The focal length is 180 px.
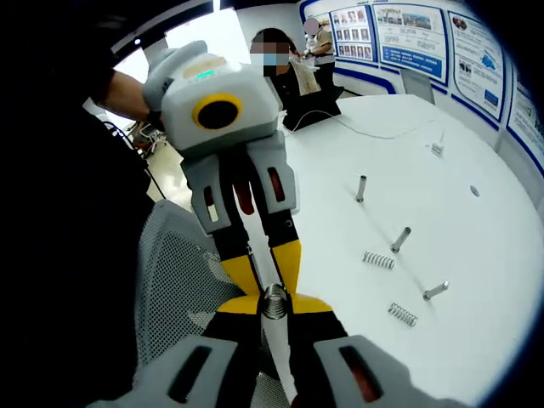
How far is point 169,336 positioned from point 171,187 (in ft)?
7.388

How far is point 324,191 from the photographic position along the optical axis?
35.7cm

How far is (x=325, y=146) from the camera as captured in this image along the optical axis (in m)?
0.456

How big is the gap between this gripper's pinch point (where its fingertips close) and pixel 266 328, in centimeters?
14.4

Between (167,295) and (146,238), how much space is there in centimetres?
7.8

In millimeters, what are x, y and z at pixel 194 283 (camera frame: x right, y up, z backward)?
(-115, -105, -222)

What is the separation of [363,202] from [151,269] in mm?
366

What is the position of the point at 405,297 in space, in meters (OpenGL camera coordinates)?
(0.195, -0.131, -0.194)

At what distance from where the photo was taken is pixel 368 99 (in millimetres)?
660

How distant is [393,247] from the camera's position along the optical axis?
0.242 metres

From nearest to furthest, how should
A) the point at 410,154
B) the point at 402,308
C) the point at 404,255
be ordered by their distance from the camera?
the point at 402,308 → the point at 404,255 → the point at 410,154

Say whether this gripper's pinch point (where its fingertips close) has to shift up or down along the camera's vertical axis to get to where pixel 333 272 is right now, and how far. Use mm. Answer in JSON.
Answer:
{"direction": "down", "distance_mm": 33}

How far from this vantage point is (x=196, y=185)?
0.411ft

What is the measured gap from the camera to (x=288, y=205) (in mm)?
126

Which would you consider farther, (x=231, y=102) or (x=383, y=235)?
(x=383, y=235)

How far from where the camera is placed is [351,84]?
256.5 centimetres

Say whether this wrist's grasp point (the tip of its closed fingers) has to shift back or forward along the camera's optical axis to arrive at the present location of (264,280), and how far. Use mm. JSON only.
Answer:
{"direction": "forward", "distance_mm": 142}

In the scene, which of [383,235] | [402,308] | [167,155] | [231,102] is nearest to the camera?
[231,102]

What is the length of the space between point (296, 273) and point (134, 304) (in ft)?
0.628

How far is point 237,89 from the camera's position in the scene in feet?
0.245

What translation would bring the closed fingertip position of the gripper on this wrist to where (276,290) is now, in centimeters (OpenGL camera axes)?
(-0.3, 0.3, 0.3)

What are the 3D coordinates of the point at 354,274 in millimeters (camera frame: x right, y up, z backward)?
(120, -97, -242)

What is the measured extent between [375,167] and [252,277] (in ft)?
1.260

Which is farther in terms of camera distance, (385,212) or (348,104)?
(348,104)

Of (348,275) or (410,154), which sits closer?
(348,275)

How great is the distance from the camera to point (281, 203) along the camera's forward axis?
126 mm

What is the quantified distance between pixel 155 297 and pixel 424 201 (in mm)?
496
